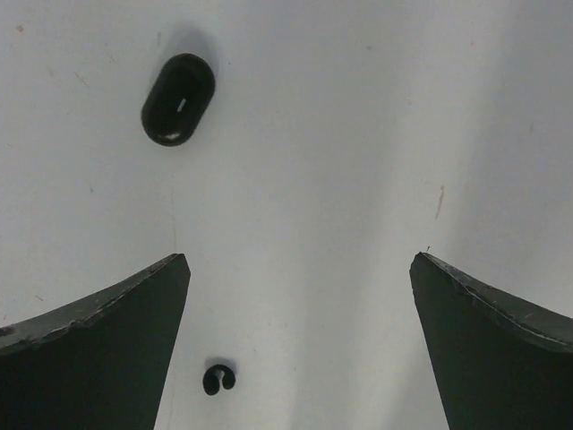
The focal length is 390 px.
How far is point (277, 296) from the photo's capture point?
31.1cm

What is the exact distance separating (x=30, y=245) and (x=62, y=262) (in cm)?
2.9

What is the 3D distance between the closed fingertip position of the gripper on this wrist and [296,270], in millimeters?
159

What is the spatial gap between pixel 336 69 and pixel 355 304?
7.08 inches

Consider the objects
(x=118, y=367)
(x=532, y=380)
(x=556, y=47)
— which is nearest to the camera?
(x=532, y=380)

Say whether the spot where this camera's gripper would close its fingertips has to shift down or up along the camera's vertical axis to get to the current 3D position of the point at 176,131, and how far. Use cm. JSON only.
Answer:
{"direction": "up", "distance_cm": 7.7}

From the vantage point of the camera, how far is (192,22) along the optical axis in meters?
0.279

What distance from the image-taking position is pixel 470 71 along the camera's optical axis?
10.55 inches

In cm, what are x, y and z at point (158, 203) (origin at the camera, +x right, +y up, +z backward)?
(-10.1, 0.9, -30.6)

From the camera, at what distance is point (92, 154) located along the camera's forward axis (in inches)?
11.95

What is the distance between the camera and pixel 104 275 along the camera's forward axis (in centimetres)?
32.1

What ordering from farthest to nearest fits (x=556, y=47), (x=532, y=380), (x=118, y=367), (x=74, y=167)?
(x=74, y=167)
(x=556, y=47)
(x=118, y=367)
(x=532, y=380)

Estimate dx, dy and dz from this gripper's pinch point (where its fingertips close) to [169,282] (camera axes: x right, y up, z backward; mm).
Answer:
(-44, -5, 21)

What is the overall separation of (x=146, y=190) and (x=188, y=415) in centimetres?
20.0

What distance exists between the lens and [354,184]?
290 mm

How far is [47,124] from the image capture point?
30.2cm

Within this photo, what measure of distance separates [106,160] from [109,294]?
0.754 feet

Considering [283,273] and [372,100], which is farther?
[283,273]

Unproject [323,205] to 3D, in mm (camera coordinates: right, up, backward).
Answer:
(29, 7, -294)

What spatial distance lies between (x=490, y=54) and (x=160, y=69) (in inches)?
9.35

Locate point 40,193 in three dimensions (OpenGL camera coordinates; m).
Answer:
(-0.196, 0.017, -0.313)

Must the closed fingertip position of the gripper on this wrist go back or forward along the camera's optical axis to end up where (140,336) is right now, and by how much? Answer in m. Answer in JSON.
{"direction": "back", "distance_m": 0.044}

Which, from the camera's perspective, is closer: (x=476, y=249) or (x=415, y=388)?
(x=476, y=249)

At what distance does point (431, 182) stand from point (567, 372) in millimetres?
237

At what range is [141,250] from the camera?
0.314 m

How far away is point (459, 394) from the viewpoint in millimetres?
103
